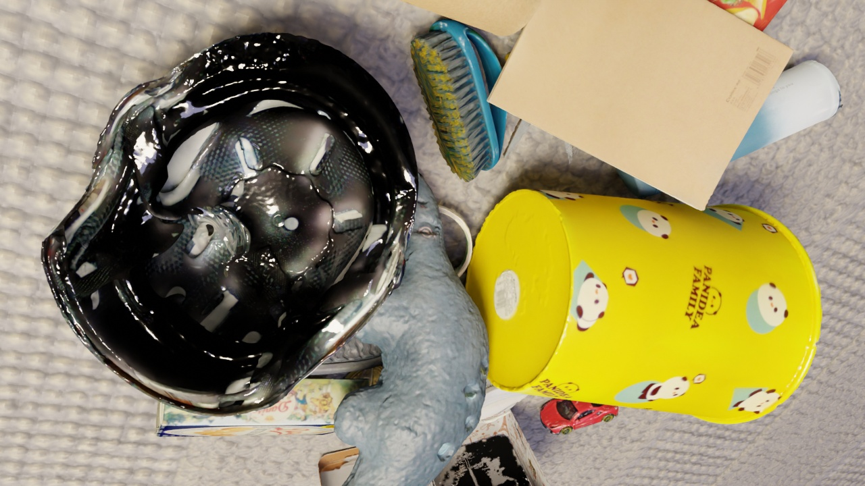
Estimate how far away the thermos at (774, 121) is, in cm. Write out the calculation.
Opposite edges: (626, 184), (836, 80)
True span across the line of sight ≈ 23.7 cm
Apparent span = √((836 − 626)² + (184 − 80)²) = 234 px
Focal length ≈ 620 px
Depth = focal length × true span / apparent span = 620 × 23.7 / 234 = 62.8 cm
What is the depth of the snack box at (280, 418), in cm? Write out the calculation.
Opposite edges: (157, 406), (341, 401)
True span across the line of sight ≈ 18.3 cm
Apparent span = √((341 − 157)² + (406 − 401)²) = 184 px
Depth = focal length × true span / apparent span = 620 × 18.3 / 184 = 61.7 cm
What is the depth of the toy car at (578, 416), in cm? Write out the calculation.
Opposite edges: (540, 408), (616, 415)
True span across the line of sight ≈ 10.4 cm
Apparent span = √((616 − 540)² + (415 − 408)²) = 76 px
Depth = focal length × true span / apparent span = 620 × 10.4 / 76 = 84.8 cm
